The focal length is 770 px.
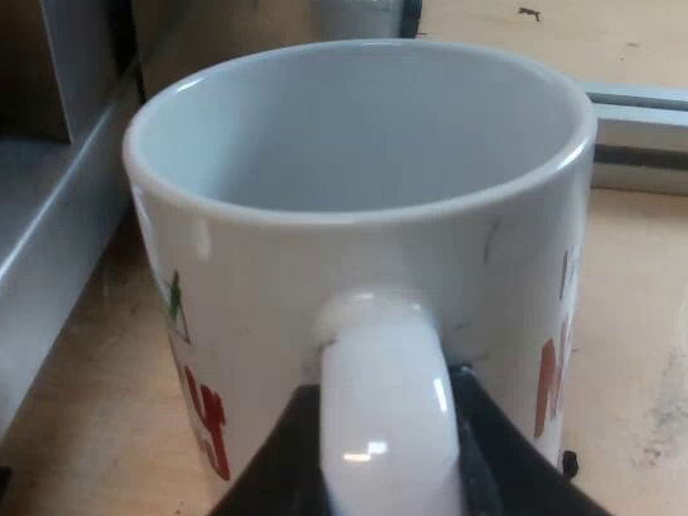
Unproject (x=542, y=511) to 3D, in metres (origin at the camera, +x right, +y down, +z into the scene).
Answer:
(0.018, 0.024, 0.072)

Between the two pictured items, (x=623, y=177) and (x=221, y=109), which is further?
(x=623, y=177)

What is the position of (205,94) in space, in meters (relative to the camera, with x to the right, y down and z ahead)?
(-0.028, -0.033, 0.160)

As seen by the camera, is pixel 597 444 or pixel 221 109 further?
pixel 597 444

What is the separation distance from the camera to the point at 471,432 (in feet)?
0.296

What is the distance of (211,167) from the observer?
16.3 centimetres

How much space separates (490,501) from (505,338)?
0.055m

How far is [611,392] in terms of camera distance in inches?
8.80

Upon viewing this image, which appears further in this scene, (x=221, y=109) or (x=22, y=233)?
(x=22, y=233)

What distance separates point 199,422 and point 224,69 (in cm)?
7.2

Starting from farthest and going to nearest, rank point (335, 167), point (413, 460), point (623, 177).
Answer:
point (623, 177) → point (335, 167) → point (413, 460)

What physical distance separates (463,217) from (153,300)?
15.7cm

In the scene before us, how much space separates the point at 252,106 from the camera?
16.8 cm

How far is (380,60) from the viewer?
0.168 m

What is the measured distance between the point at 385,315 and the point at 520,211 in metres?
0.027

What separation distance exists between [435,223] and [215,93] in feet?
0.232

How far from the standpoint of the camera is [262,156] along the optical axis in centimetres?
17.3

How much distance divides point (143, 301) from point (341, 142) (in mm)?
102

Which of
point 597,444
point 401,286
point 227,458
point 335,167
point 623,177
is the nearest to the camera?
point 401,286

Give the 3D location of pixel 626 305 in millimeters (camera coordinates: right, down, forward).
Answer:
(92, 16, 252)

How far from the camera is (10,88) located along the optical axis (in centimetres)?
20.8

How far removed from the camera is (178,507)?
0.192 metres

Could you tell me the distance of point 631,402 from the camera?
0.221 m
